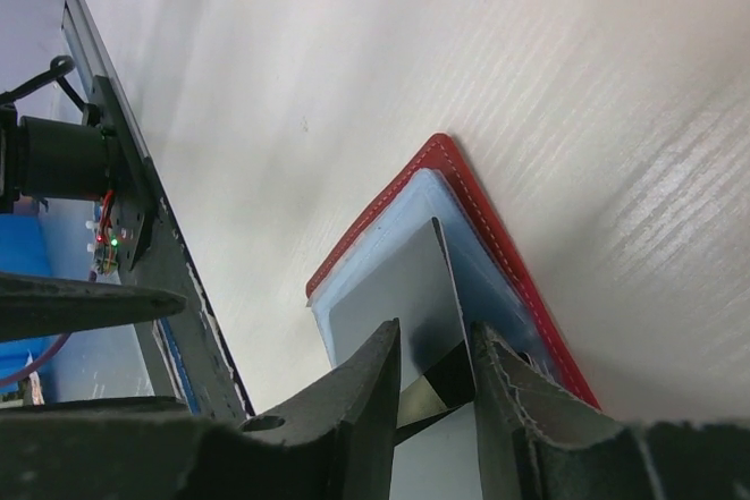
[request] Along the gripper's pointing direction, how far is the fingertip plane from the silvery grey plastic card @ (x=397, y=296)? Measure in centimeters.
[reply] 2.1 centimeters from the fingertips.
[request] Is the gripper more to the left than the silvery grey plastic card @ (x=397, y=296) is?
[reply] No.
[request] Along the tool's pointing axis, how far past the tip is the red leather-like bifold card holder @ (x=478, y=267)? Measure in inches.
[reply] Approx. 0.6 inches.
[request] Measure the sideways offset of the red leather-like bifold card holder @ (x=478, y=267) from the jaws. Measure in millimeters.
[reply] From here, 13 millimeters right.
